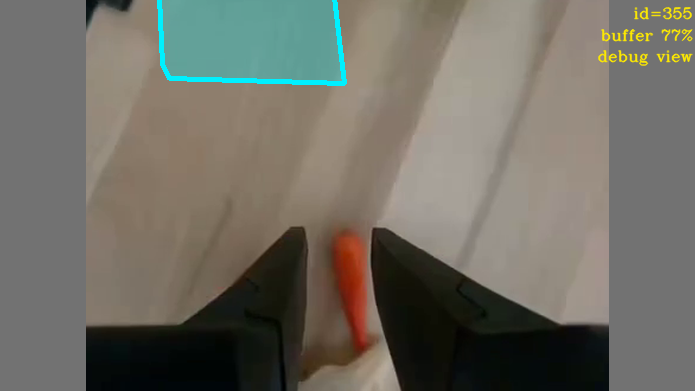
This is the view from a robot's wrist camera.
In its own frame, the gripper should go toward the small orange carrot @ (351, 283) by 0.5 inches right and 2.0 inches down.
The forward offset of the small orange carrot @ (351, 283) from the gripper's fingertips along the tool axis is 2.1 inches.
